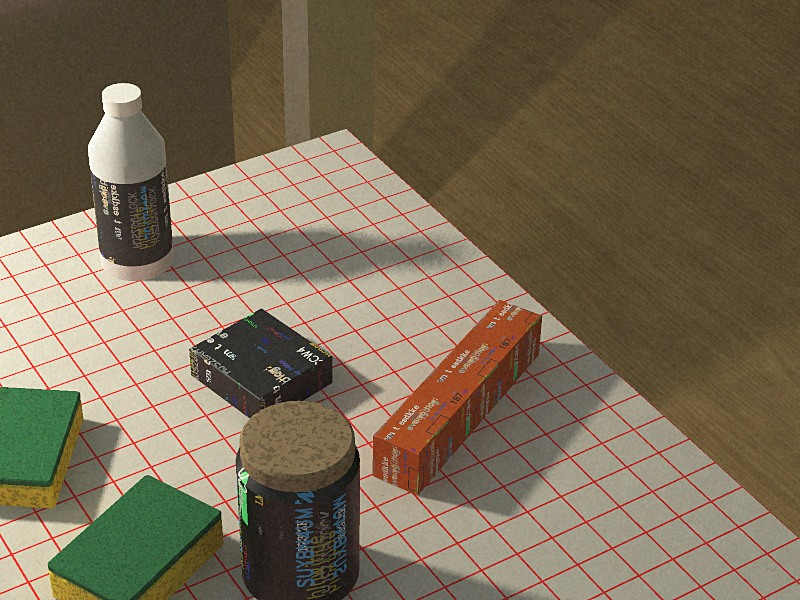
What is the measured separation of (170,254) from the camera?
140.6 centimetres

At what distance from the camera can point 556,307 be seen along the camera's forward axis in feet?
9.509

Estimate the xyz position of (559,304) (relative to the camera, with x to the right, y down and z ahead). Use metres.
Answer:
(0.274, 0.008, 2.905)

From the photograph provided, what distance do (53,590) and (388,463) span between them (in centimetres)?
24.8

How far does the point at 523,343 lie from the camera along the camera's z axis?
4.221ft

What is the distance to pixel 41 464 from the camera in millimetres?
1181

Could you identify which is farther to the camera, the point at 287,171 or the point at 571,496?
the point at 287,171

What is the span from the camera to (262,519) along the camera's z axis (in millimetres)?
1061

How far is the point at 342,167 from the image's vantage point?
5.032 ft

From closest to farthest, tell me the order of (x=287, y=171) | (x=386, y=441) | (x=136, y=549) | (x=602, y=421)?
(x=136, y=549)
(x=386, y=441)
(x=602, y=421)
(x=287, y=171)

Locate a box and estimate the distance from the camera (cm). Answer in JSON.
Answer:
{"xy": [456, 397], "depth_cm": 122.4}

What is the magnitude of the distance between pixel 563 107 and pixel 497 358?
221.5 cm

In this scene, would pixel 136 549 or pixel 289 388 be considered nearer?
pixel 136 549

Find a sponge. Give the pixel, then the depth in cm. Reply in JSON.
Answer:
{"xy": [138, 546], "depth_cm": 111.4}

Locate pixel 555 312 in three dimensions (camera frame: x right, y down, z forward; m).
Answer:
(0.265, 0.021, 2.887)

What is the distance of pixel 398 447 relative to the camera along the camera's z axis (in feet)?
3.885

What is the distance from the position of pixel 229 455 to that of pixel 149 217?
0.235m

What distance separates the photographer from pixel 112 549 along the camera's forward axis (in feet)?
3.646

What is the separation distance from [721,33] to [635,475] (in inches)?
102.47
